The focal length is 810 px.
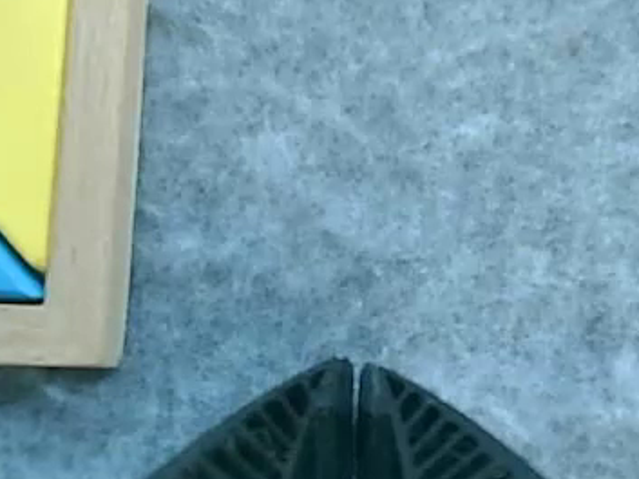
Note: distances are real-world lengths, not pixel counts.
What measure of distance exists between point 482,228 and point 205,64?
0.06 meters

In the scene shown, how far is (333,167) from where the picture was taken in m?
0.14

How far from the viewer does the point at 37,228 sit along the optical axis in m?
0.14

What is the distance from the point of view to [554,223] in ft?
0.45

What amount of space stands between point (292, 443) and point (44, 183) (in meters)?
0.06

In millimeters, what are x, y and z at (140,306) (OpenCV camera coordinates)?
(-30, 11, 143)

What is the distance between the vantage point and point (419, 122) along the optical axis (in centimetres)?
14.2

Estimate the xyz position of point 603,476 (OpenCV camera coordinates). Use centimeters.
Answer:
(4.6, 3.9, 13.0)

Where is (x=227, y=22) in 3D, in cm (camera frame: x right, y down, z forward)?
(-1.6, -3.9, 14.8)

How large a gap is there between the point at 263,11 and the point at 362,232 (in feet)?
0.14

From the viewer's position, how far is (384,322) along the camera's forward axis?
137mm

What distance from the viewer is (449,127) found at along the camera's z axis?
5.55 inches

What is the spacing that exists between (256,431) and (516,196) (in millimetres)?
60

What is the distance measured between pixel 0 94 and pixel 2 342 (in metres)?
0.04

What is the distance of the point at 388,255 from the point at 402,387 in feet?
0.09

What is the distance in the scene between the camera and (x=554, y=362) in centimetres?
13.4

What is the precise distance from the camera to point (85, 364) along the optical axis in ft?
0.44

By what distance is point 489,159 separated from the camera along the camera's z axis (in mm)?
140
